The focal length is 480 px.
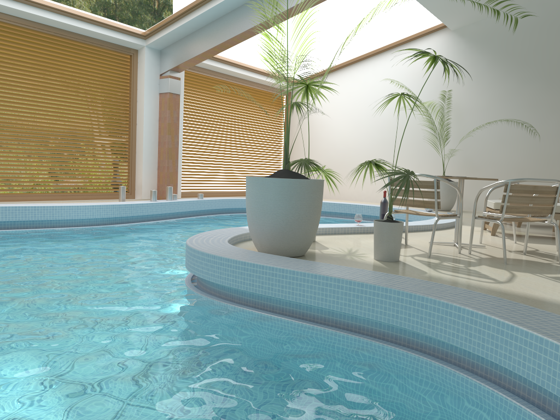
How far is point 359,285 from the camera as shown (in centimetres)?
283

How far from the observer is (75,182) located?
30.0ft

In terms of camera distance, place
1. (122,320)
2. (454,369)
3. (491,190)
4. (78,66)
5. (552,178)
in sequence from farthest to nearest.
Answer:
(552,178) > (78,66) > (491,190) > (122,320) > (454,369)

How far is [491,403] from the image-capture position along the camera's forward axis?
2090mm

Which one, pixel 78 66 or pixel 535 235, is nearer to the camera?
pixel 535 235

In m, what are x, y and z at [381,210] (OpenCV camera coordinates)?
(1.28, 0.01, 6.09)

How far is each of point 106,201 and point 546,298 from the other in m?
7.86

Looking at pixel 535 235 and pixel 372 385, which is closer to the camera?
pixel 372 385

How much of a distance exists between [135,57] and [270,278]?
26.0 ft

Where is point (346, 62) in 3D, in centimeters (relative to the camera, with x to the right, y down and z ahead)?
(175, -391, 1280)

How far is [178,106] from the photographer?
32.9 ft

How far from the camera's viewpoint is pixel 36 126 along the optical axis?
8483mm

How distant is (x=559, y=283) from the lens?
11.2ft

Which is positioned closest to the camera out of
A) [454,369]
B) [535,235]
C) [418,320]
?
[454,369]

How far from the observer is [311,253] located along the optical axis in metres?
4.22

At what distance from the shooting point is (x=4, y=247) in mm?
5294

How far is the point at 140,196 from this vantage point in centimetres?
987

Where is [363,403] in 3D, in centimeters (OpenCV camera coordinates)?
(35, 81, 204)

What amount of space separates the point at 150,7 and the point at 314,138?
11.3 meters

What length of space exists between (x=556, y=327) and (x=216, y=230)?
132 inches

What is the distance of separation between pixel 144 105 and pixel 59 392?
8.41 meters

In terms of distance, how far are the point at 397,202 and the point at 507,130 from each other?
7350mm

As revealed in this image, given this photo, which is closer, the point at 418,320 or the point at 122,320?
the point at 418,320
